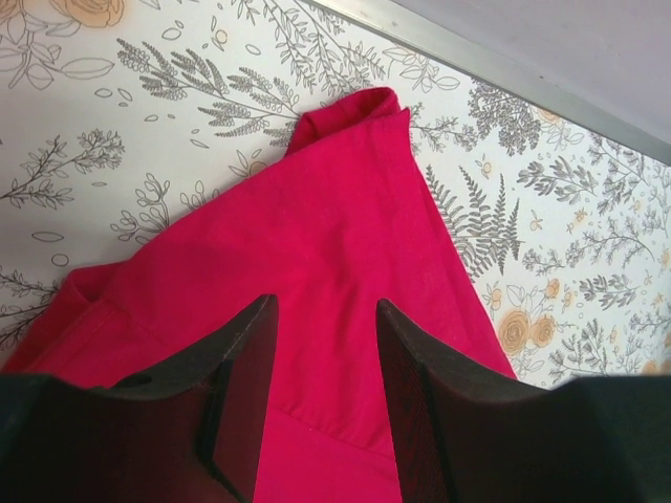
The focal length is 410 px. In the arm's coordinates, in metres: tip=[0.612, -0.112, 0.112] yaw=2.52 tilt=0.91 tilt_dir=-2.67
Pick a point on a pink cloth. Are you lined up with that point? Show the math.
Pink cloth: pixel (337, 230)
Where the gripper would land if it went straight down: (248, 275)
Offset right in the image ≈ 0.052 m
Offset up in the image ≈ 0.024 m
Image right, in the arm's axes = (cos(yaw), sin(yaw)) = (cos(2.52), sin(2.52)) = (-0.813, 0.582)
Image up, in the arm's axes = (-sin(yaw), cos(yaw)) = (-0.582, -0.813)
Move = offset right × image right + offset up × image up = 0.052 × (-0.813, 0.582) + 0.024 × (-0.582, -0.813) = (-0.056, 0.011) m
Target = tip + move = (0.612, -0.112) + (-0.056, 0.011) = (0.556, -0.101) m
Length of the move = √((-0.056)² + 0.011²) = 0.057 m
Lined up (within 0.02 m)? 0.057 ≥ 0.02, so no
